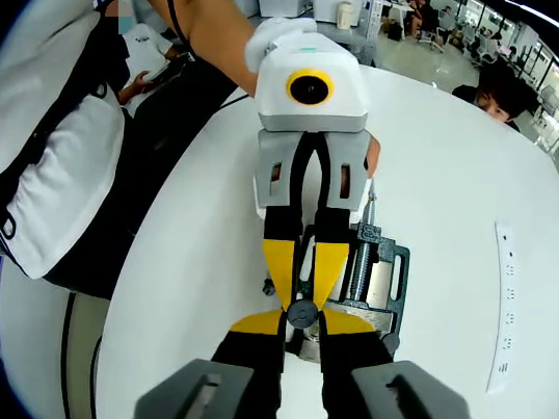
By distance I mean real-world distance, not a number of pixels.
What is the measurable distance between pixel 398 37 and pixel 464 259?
388.2 centimetres

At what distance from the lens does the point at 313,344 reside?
0.552 feet

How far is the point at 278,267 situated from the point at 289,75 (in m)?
0.12

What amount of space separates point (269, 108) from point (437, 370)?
1.099ft

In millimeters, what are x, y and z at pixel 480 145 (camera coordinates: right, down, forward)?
(463, -152, 334)

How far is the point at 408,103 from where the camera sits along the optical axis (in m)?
0.40

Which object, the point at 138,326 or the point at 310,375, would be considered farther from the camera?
the point at 138,326

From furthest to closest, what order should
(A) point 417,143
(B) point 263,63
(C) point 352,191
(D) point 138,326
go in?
(A) point 417,143, (D) point 138,326, (C) point 352,191, (B) point 263,63

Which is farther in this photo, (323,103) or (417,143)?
(417,143)

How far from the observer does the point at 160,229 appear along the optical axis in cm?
28.7

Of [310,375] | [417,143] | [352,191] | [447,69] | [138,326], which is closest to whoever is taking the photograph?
[352,191]

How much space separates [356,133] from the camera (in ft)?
0.49

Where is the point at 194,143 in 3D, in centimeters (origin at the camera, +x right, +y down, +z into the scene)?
(-15.5, -11.6, 36.4)

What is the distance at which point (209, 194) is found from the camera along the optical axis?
307 mm

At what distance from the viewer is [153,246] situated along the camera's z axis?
274 millimetres

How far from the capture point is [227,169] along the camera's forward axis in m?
0.33

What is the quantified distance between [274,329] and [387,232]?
8.88 inches

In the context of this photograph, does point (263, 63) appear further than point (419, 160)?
No

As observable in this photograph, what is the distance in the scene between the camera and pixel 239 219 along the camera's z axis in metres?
0.28

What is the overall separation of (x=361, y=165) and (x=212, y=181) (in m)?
0.24

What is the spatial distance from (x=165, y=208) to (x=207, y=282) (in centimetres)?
13.5

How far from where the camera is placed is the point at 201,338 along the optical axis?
0.702 ft

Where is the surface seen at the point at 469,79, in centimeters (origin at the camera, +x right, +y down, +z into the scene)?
(278.5, -198.7, 191.3)
